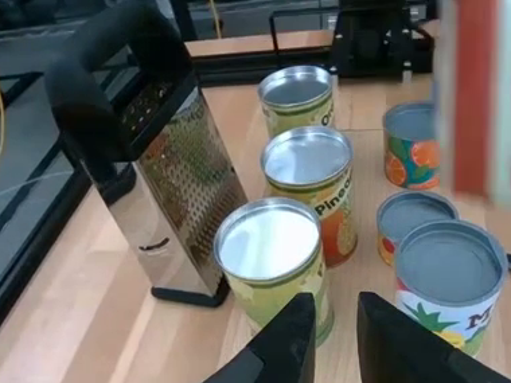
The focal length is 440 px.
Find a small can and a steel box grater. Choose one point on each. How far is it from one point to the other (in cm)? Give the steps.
Small can: pixel (266, 239), depth ≈ 27.4 cm
Steel box grater: pixel (141, 139), depth ≈ 29.9 cm
Offset across the image ≈ 11.2 cm
Depth offset = 29.9 - 27.4 = 2.5 cm
Distance = √(offset across the image² + depth offset²) = √(11.2² + 2.5²) = 11.5 cm
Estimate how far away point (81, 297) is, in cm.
44.9
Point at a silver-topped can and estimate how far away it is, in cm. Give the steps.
Location: (296, 92)
Opposite edges: (263, 105), (332, 92)
Size in pixels = √((332 - 263)² + (105 - 92)²) = 70 px
Actual size ≈ 6.1 cm
Distance from the camera = focal length · actual size / size in pixels = 440 · 6.1 / 70 = 38.3 cm
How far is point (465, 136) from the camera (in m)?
0.099
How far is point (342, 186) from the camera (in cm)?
31.4
